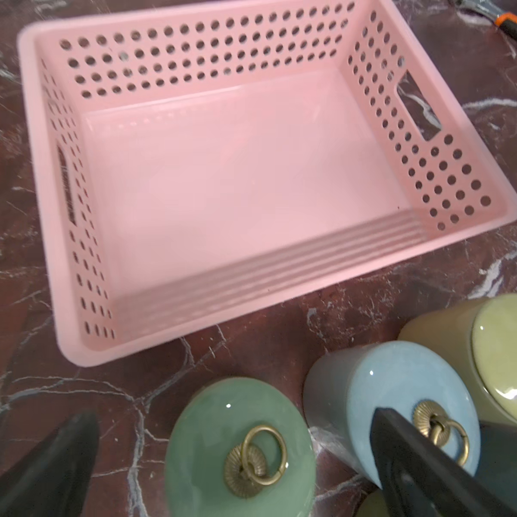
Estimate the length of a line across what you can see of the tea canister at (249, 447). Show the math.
Real size ≈ 7.8 cm
Edges: (167, 447), (312, 447)
Apparent size = 312 - 167 = 145 px
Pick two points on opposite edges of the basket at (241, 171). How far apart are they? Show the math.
Real size ≈ 34.2 cm
Edges: (37, 197), (478, 135)
Apparent size = √((478 - 37)² + (197 - 135)²) = 445 px
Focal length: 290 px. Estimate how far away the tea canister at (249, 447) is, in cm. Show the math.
Depth = focal length · real size / apparent size = 290 · 7.8 / 145 = 15.6 cm
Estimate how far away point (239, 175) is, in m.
0.301
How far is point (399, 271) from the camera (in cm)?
29.0
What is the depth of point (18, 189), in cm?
27.5
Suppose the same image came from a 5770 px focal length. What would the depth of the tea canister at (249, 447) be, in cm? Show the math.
Depth = focal length · real size / apparent size = 5770 · 7.8 / 145 = 310.4 cm
